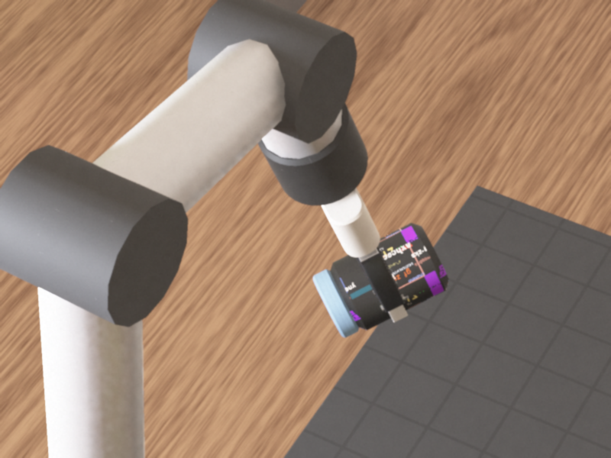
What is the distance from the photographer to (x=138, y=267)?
1.018 meters

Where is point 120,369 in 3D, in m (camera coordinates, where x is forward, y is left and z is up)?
(1.078, 0.108, -0.081)

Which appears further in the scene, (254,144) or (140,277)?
(254,144)

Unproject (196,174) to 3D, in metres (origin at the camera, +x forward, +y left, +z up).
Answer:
(1.086, 0.064, 0.032)

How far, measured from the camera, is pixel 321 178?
1.282 m

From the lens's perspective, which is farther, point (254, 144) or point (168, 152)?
point (254, 144)

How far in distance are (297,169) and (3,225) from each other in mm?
299

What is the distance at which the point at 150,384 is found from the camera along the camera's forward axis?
297.2 cm

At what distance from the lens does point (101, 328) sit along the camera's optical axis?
1.050 meters

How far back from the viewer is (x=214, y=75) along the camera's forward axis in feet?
3.755

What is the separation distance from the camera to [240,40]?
1.189 m

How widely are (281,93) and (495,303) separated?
73.6 centimetres

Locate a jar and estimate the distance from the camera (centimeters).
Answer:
(405,268), 145.4 centimeters

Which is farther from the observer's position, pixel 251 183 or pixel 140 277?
pixel 251 183

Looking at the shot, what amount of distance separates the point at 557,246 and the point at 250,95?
0.828 meters

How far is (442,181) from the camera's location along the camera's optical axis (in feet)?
10.715

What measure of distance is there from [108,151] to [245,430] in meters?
1.867

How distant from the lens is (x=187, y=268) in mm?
3142
